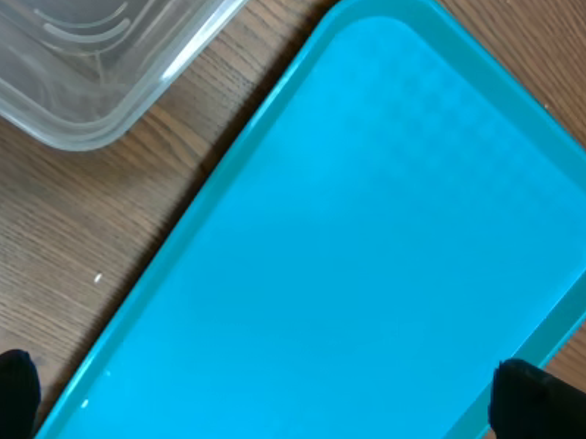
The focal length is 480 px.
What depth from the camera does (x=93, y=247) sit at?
262mm

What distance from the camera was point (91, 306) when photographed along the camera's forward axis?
0.274m

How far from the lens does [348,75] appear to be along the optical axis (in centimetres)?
26.8

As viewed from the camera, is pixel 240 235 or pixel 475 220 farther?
pixel 475 220

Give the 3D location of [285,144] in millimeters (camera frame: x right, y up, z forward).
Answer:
(-5, 43, 272)

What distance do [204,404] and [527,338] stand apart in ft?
0.833

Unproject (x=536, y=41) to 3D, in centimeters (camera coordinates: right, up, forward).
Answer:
(15.1, 11.0, 30.0)

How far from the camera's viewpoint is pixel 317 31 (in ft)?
0.801

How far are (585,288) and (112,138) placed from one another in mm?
355

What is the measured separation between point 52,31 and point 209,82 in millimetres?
79

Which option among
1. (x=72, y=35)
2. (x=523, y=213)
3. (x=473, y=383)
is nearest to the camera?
(x=72, y=35)

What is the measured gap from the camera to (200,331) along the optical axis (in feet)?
0.981

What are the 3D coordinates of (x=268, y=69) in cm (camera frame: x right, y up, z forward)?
(-1.4, 8.1, 25.7)

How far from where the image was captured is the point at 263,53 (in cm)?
25.3

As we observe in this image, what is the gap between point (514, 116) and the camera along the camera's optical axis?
306 millimetres

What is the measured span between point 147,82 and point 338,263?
0.160 meters

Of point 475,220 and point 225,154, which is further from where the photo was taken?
point 475,220

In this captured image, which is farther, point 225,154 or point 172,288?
point 172,288

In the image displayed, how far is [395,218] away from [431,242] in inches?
1.38

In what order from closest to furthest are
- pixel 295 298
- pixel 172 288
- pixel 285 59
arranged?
pixel 285 59 < pixel 172 288 < pixel 295 298

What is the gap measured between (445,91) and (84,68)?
204 millimetres

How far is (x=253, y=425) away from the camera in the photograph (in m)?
0.338

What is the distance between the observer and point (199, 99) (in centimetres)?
25.1
